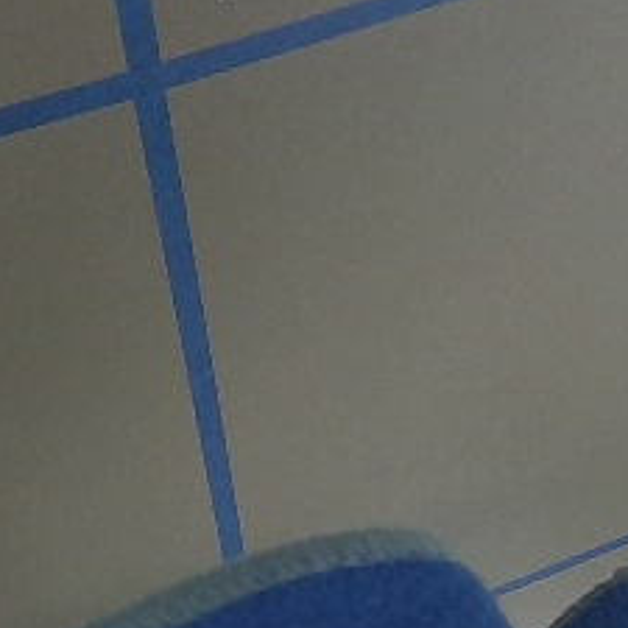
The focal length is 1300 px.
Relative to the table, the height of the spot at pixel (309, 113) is 0.00 m.
